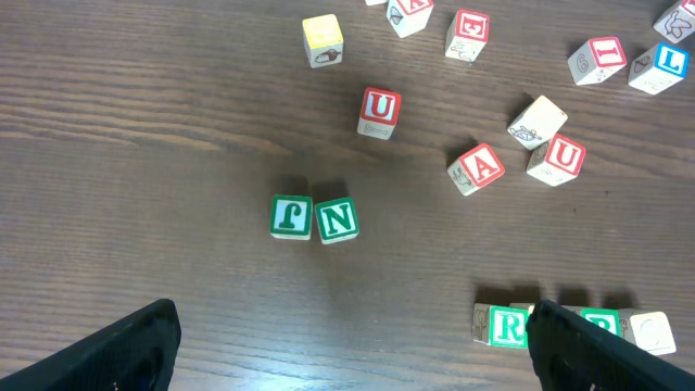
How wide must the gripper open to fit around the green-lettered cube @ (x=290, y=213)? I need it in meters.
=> 0.029 meters
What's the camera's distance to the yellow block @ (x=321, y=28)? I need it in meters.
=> 0.303 meters
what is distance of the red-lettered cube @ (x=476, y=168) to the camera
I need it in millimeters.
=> 285 millimeters
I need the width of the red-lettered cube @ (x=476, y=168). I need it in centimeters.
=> 3.8 centimeters
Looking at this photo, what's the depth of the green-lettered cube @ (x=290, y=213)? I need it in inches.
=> 10.5 inches
